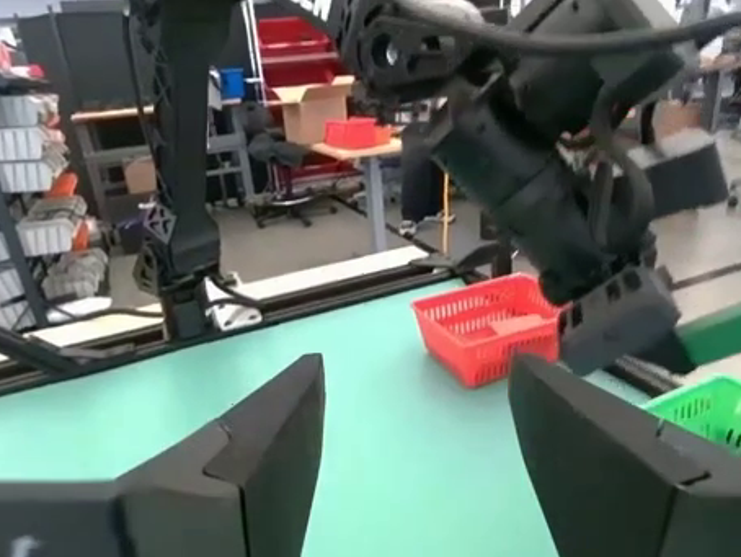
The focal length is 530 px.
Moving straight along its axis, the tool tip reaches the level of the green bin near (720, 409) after 242 mm.
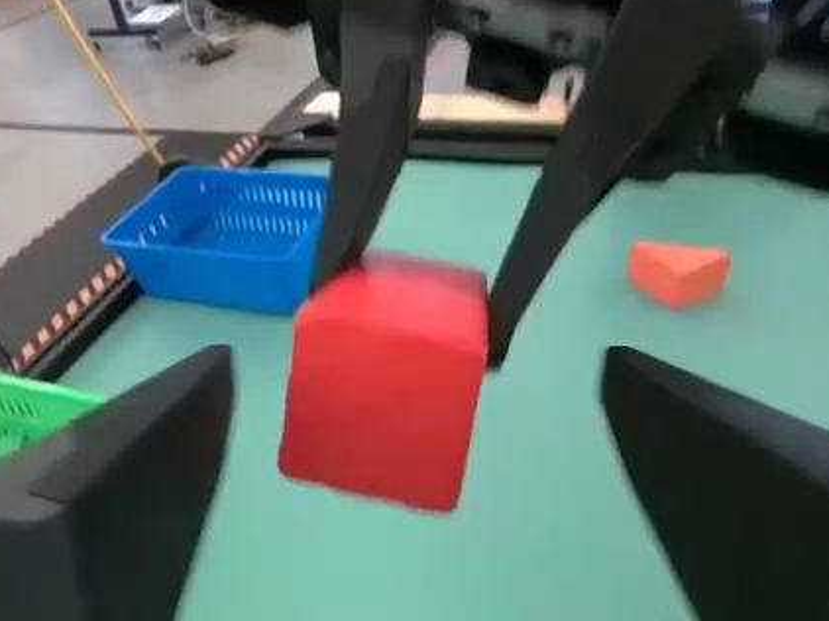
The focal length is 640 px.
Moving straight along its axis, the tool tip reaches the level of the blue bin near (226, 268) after 309 mm.
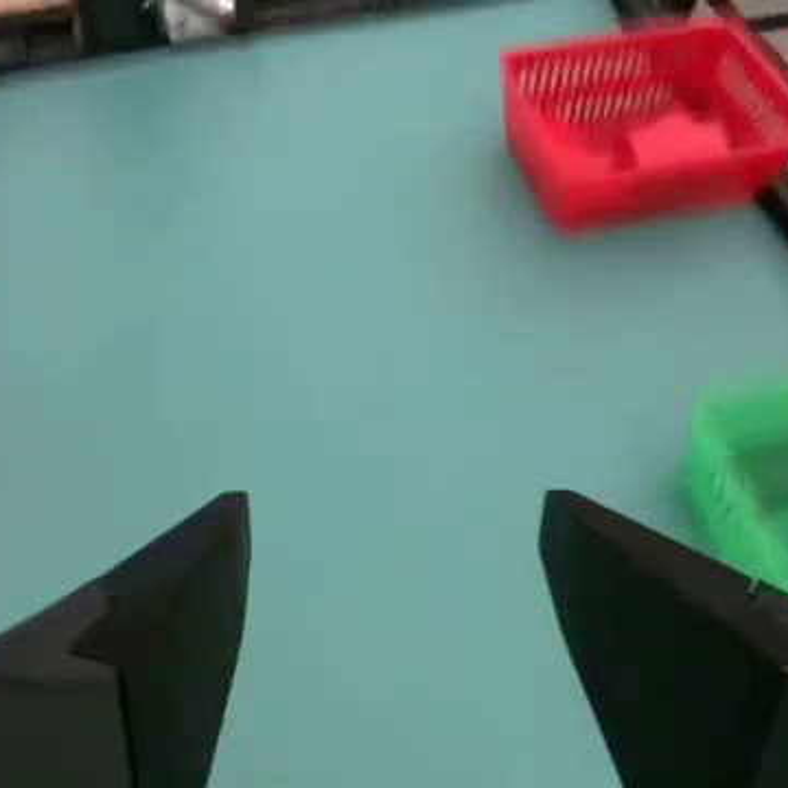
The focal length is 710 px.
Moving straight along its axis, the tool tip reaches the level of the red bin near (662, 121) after 339 mm.
